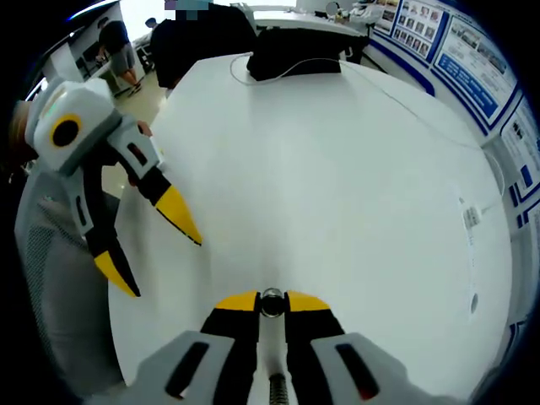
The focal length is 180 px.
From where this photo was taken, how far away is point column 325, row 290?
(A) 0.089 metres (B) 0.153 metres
B
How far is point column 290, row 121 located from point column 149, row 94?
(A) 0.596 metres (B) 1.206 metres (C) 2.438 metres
C
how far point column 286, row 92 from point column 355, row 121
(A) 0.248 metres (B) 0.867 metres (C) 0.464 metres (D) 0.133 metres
D
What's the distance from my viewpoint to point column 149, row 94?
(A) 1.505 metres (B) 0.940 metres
A
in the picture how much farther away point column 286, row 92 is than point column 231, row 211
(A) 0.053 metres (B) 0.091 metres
B
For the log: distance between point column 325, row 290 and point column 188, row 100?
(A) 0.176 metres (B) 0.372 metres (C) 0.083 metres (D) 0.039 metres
B
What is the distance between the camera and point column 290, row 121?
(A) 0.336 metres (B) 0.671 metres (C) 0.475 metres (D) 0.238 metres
D
